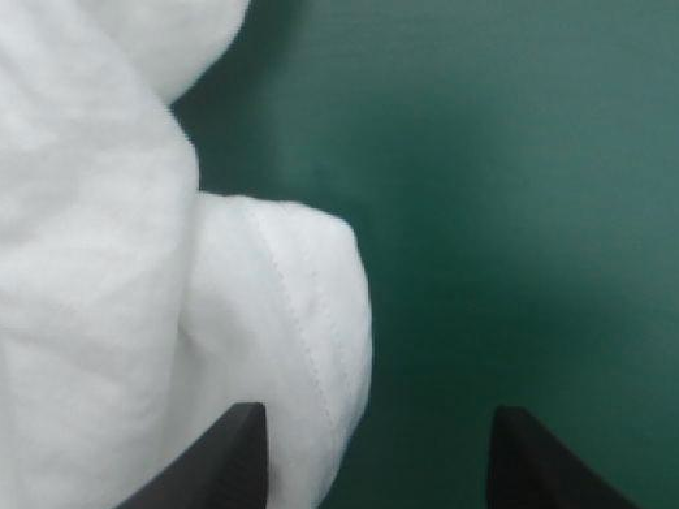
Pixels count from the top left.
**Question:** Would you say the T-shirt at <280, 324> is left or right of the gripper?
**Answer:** left

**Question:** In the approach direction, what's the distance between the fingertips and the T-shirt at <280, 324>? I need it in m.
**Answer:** 0.008

